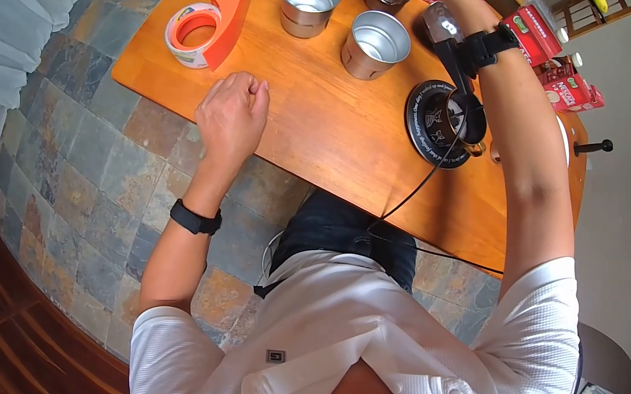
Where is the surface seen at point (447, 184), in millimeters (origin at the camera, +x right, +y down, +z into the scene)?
(214, -16, 382)

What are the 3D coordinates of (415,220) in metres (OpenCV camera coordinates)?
(0.154, 0.039, 0.380)

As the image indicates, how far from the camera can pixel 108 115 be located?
953mm

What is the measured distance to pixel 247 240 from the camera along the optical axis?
107.8cm

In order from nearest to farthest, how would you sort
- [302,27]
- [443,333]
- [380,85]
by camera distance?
[443,333], [302,27], [380,85]

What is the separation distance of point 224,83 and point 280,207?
0.862m

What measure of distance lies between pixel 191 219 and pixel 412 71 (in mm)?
396

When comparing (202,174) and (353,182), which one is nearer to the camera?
(202,174)

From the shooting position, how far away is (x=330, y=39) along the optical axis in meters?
0.342

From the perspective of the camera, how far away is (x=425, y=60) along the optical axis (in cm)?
36.7

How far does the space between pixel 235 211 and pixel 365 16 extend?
3.096 ft

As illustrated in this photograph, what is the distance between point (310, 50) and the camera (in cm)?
34.0

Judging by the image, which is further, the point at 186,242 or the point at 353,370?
the point at 186,242

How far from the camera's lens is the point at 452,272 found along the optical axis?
131.3 centimetres

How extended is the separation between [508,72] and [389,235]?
452mm

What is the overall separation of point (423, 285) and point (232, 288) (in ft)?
3.176

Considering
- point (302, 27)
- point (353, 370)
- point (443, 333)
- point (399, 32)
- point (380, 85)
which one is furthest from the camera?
point (380, 85)

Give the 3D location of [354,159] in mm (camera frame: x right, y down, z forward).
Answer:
(56, -53, 362)

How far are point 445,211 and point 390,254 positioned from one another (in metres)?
0.216

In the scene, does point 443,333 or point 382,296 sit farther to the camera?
point 382,296

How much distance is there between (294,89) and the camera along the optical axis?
341 millimetres

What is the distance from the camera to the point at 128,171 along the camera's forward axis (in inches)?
38.93

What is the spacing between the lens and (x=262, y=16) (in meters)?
0.328
